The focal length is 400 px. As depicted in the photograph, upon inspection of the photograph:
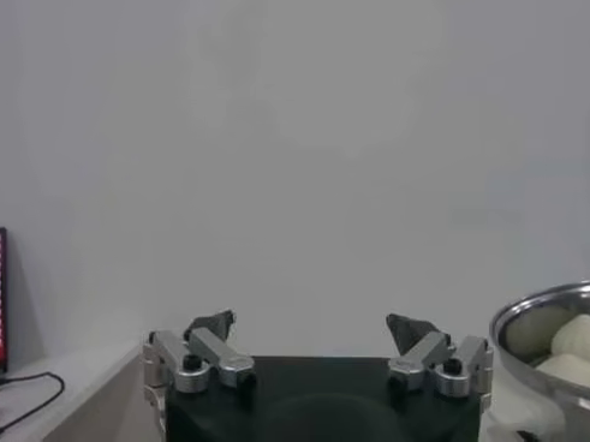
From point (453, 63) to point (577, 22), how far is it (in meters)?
0.192

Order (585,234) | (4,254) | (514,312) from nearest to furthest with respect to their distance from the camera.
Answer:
1. (514,312)
2. (585,234)
3. (4,254)

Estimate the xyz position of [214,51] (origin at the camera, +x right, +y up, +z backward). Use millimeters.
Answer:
(-140, 295, -686)

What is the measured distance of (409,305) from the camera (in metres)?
0.666

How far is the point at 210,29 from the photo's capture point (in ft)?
2.250

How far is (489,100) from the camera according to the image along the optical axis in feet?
2.108

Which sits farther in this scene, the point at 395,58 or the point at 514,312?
the point at 395,58

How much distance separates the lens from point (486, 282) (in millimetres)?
653

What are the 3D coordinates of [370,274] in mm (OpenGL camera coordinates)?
(128, -90, -670)

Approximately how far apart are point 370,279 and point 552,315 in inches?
10.85

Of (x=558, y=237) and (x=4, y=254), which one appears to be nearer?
(x=558, y=237)

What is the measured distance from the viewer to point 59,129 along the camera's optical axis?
0.712 meters

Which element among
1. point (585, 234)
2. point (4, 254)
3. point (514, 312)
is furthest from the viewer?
point (4, 254)

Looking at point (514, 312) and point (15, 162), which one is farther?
point (15, 162)

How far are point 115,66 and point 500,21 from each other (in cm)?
65.6

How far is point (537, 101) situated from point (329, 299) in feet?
1.537

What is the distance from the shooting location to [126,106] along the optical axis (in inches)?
27.60

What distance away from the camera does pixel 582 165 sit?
0.625 m

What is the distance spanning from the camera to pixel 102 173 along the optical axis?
2.316 ft

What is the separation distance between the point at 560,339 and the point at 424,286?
0.244m

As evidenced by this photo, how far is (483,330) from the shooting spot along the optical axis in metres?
0.657

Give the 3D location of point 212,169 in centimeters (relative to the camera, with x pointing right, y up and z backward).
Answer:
(-14.4, 8.9, -69.0)

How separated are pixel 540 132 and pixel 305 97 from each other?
1.266 feet
